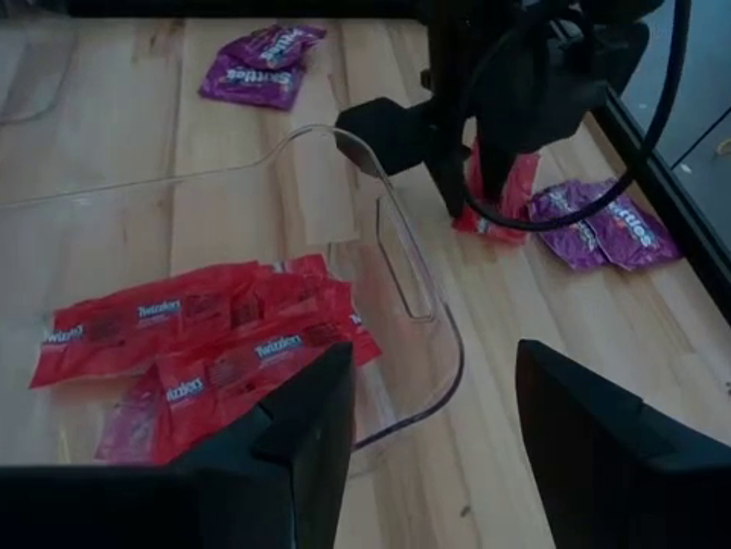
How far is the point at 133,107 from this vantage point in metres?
0.425

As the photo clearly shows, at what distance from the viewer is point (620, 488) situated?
0.064 metres

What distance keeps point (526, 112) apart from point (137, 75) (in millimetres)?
355

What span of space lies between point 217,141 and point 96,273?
5.78 inches

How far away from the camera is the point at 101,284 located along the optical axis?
1.059 feet

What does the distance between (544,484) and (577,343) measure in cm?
26.5

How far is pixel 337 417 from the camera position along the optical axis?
8.4 cm

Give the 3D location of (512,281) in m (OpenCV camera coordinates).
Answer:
(0.105, 0.005, 0.354)

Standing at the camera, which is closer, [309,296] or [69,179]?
[309,296]

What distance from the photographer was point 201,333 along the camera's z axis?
11.11 inches

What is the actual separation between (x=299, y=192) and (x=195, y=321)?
141 mm

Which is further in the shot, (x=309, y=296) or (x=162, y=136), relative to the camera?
(x=162, y=136)

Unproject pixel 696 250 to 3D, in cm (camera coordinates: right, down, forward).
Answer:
(25.5, -1.8, 37.5)

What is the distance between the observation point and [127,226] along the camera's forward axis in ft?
1.155

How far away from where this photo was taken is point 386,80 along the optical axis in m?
0.481

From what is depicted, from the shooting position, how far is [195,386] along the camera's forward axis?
0.847 feet

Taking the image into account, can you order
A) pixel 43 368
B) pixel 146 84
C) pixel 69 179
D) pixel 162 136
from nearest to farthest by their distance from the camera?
pixel 43 368
pixel 69 179
pixel 162 136
pixel 146 84

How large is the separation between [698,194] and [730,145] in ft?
1.311

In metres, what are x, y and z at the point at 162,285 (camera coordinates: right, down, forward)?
(-0.123, 0.007, 0.305)

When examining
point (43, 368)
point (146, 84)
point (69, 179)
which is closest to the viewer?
point (43, 368)

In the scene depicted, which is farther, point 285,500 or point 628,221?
point 628,221

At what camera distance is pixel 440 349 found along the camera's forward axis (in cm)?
31.7

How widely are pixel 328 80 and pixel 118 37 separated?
0.209 m
